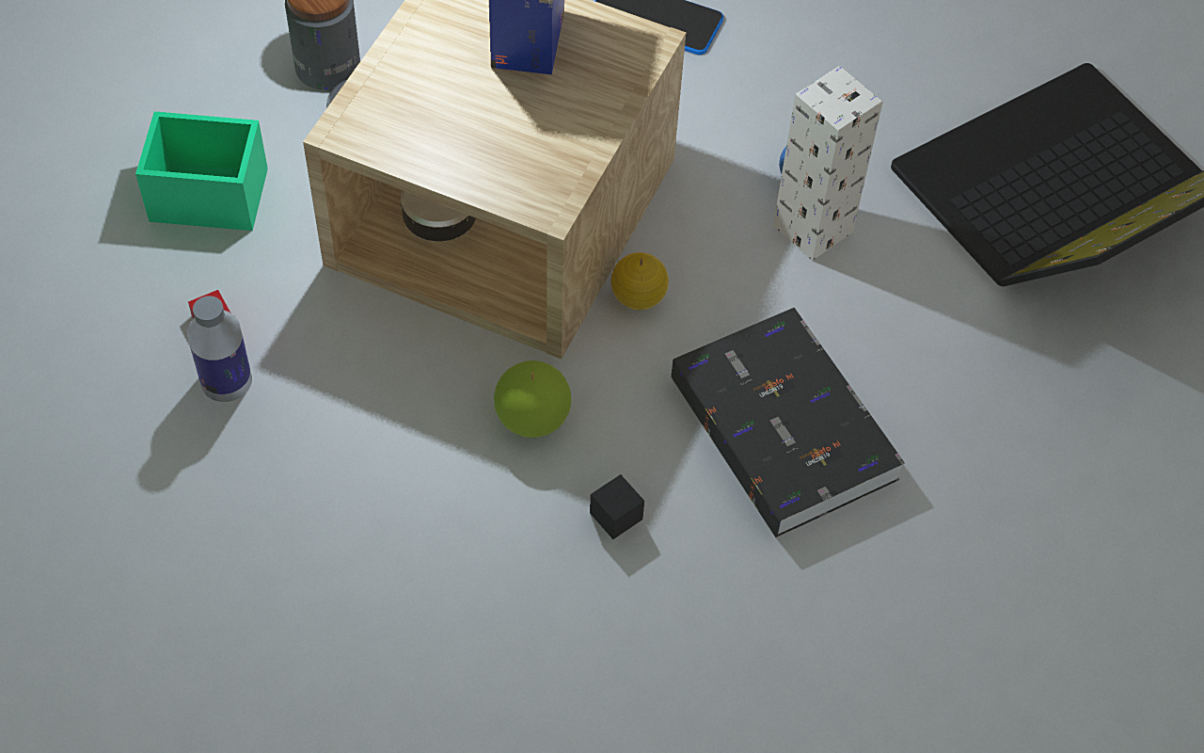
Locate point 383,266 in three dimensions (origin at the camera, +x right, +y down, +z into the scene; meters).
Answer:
(-0.243, -0.122, 2.044)

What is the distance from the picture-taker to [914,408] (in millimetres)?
1982

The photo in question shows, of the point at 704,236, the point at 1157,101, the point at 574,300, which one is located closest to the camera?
the point at 574,300

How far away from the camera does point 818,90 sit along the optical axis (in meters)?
1.932

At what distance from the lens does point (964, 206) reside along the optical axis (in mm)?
2123

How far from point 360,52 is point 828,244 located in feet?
2.044

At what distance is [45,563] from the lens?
6.070 ft

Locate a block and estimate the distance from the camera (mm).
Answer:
(616, 506), 1860 mm

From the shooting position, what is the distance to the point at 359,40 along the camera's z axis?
2256mm

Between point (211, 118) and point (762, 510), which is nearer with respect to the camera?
point (762, 510)

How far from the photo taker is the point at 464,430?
195.1 cm

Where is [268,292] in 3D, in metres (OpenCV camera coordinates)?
(-0.370, -0.093, 2.043)

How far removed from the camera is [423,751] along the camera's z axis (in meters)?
1.751

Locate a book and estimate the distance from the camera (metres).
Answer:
[786,421], 1.927 metres

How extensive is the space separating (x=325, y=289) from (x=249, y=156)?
16.9 cm

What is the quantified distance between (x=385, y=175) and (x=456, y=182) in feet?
0.243

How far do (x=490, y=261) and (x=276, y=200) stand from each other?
26.7 centimetres

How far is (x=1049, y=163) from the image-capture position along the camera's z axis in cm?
216.3
